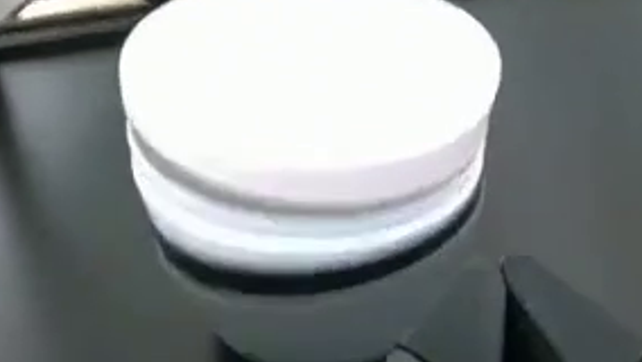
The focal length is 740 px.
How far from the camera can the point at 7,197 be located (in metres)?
0.563

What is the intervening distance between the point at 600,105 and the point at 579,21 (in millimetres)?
165

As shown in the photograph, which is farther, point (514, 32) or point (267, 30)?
point (514, 32)

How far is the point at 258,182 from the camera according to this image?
0.287m

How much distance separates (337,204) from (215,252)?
0.180ft

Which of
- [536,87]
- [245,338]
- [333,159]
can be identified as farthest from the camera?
[536,87]

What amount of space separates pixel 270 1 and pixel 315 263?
0.484ft

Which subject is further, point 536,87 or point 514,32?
point 514,32

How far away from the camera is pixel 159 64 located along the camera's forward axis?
329 millimetres

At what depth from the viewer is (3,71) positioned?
786 millimetres

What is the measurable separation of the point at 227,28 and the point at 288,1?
39mm

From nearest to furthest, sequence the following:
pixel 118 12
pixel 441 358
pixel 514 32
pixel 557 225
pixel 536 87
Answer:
pixel 441 358
pixel 557 225
pixel 536 87
pixel 514 32
pixel 118 12

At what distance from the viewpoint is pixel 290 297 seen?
30.9cm

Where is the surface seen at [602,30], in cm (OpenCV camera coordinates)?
(25.7, -13.7, 63.4)

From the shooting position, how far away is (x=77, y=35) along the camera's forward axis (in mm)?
797

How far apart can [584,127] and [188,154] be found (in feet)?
1.048

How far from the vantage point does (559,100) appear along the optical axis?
542mm

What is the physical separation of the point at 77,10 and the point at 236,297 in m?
0.633

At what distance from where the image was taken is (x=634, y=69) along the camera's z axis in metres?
0.562

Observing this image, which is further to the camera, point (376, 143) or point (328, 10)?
point (328, 10)

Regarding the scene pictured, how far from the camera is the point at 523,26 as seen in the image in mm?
669

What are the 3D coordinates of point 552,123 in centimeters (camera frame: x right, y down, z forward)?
(17.0, -4.2, 51.6)

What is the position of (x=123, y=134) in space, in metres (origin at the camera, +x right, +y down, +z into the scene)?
(-0.157, -0.038, 0.619)
